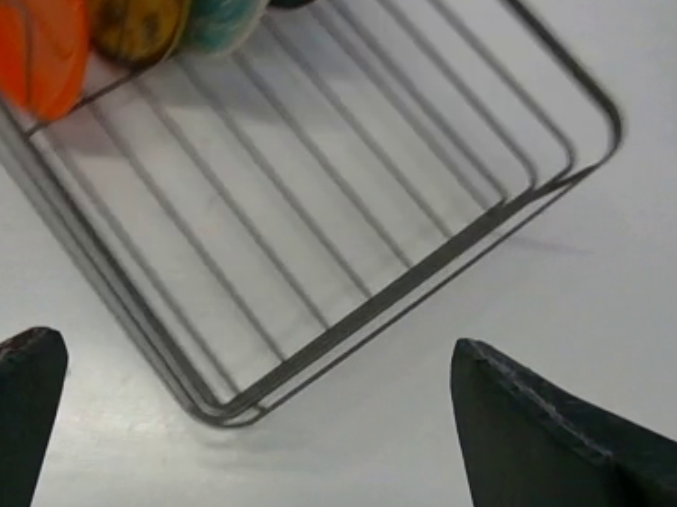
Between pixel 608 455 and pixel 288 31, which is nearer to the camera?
pixel 608 455

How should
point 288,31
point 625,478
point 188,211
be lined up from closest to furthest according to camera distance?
point 625,478, point 188,211, point 288,31

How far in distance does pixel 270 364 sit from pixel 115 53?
8.24 inches

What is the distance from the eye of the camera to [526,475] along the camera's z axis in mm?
105

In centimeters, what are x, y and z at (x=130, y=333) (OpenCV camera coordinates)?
(-11.5, 4.4, 38.6)

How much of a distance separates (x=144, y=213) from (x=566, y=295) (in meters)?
0.26

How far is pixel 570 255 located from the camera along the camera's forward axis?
447 millimetres

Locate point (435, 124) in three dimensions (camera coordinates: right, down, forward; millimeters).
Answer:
(61, -82, 461)

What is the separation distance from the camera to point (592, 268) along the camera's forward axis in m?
0.45

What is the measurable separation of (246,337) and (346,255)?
7.6 centimetres

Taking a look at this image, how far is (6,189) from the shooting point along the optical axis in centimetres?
40.1

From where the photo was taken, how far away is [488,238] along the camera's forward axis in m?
0.44

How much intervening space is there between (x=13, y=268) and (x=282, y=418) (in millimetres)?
172

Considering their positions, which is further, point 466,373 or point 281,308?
point 281,308

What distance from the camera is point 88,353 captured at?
0.38m

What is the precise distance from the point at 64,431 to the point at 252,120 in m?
0.21

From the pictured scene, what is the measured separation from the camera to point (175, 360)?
38.3 cm

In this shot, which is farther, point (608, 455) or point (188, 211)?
point (188, 211)

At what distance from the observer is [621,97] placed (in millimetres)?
491

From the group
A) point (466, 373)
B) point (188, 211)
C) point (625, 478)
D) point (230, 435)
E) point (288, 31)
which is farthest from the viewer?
point (288, 31)

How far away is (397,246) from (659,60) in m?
0.24

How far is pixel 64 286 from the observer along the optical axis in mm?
389

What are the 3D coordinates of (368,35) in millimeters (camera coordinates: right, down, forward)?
(19, -142, 473)
